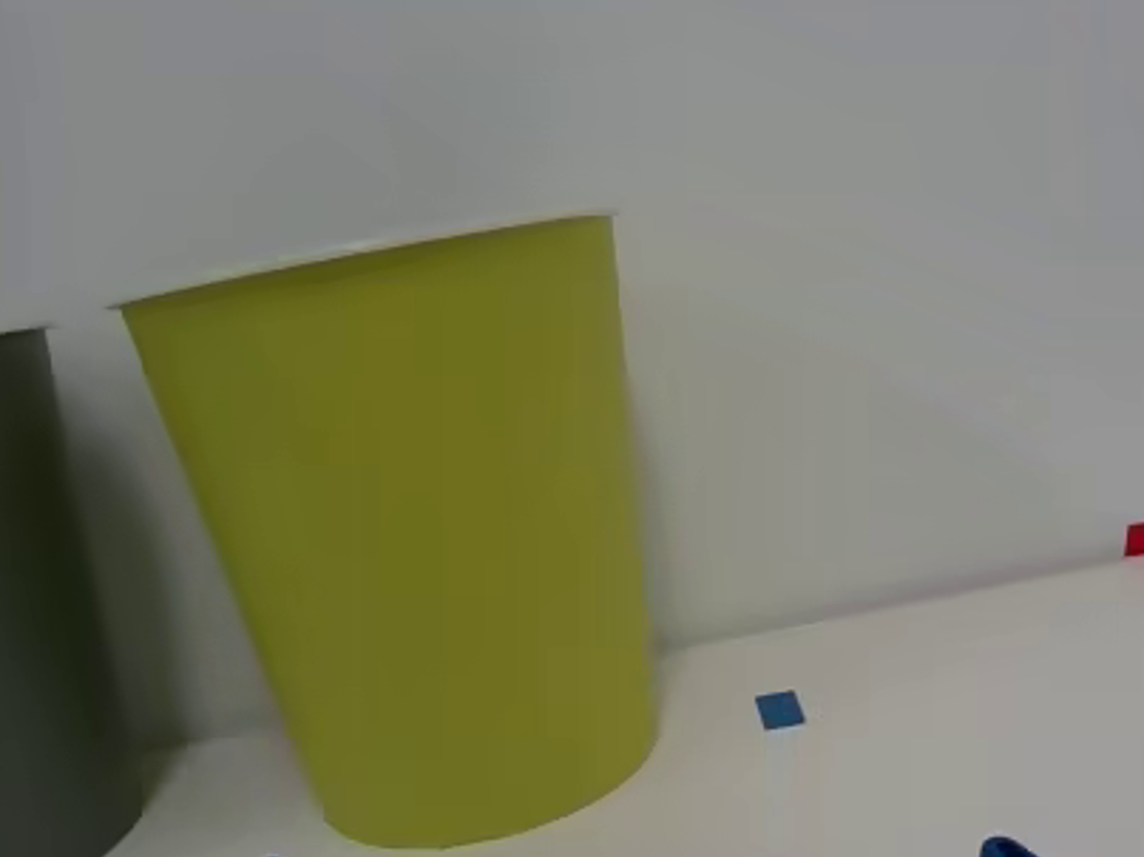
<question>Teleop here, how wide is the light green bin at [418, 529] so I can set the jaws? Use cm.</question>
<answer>Close to 16.7 cm.</answer>
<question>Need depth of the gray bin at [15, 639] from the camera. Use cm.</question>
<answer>The gray bin at [15, 639] sits about 44.8 cm away.</answer>
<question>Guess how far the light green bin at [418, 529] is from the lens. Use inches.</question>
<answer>16.0 in.</answer>
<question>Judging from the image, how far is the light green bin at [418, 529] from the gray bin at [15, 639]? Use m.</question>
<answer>Best guess: 0.182 m.</answer>
